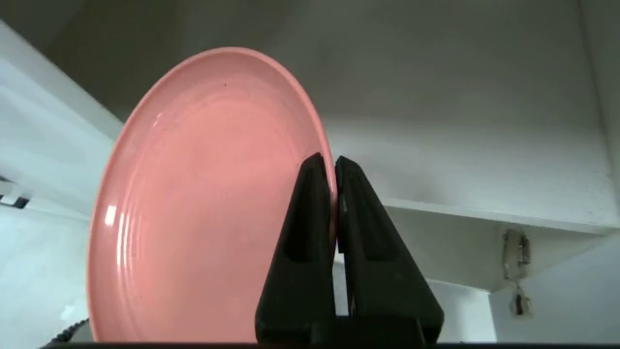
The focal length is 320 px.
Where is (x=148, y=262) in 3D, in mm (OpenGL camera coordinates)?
(-90, -50, -180)

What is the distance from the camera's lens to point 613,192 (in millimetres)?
220

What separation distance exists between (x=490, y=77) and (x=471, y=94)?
1.03 inches

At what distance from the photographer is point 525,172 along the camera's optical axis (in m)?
0.24

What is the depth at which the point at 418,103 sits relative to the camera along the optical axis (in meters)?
0.29

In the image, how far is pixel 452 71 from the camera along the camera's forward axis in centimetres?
29.6

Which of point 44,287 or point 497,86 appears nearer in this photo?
point 497,86

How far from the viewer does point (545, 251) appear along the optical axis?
0.30m

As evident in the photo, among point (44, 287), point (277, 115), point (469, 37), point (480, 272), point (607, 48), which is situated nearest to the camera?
point (277, 115)

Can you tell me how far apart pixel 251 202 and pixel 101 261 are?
0.337ft

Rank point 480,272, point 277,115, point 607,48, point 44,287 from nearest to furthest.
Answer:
point 277,115
point 607,48
point 480,272
point 44,287

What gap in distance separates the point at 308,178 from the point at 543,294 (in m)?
0.32

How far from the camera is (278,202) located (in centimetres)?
14.2

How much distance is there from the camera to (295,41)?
36.4cm

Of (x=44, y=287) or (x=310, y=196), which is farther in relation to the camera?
(x=44, y=287)

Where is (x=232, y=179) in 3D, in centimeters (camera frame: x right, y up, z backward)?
(-3.7, -0.2, -15.9)

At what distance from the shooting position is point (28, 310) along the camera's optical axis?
0.79 metres

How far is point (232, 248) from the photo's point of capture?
0.510 feet

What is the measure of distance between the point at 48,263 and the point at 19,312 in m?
0.13

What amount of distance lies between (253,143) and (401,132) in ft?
0.56

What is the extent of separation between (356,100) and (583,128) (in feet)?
0.60

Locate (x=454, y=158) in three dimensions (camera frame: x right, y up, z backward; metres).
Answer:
(0.122, 0.014, -0.259)

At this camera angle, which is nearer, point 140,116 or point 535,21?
point 140,116
